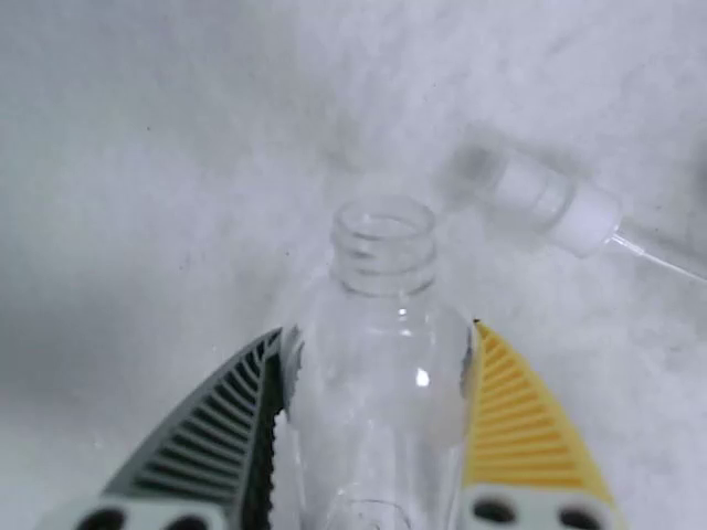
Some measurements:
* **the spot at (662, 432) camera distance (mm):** 197
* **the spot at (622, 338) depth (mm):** 185
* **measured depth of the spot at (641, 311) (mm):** 183
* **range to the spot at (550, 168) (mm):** 164
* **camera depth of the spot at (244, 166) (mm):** 167
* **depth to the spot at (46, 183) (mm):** 168
